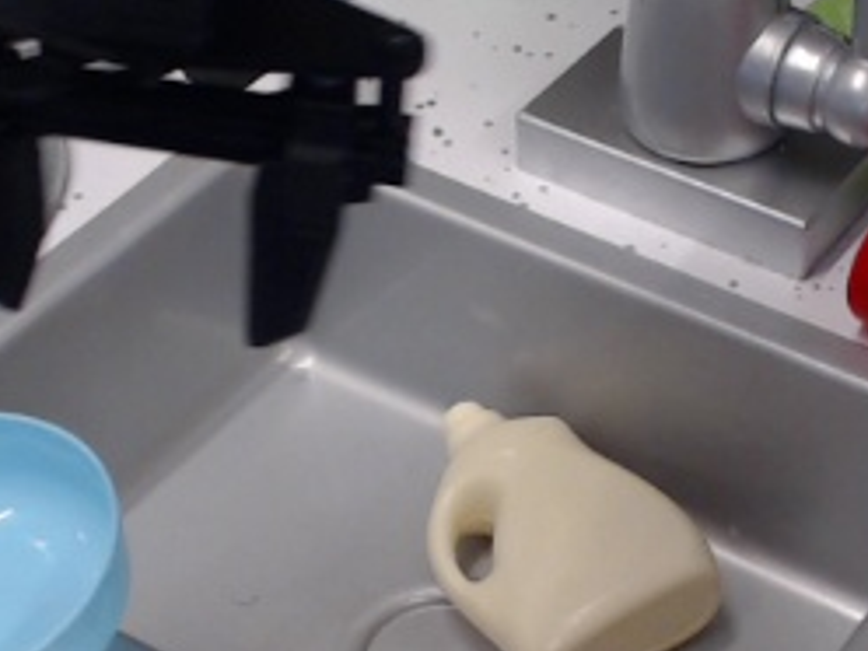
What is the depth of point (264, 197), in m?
0.389
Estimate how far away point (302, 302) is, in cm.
40.9
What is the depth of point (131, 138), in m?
0.393
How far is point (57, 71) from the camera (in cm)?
39.0
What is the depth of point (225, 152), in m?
0.394
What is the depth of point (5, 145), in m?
0.398
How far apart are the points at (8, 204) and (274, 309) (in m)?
0.054
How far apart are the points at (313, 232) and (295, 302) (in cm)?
1.9
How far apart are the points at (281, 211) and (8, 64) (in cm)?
5.6
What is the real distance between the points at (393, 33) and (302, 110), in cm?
2.2
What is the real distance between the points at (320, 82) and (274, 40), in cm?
1.4
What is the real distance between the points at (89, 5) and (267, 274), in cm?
6.2
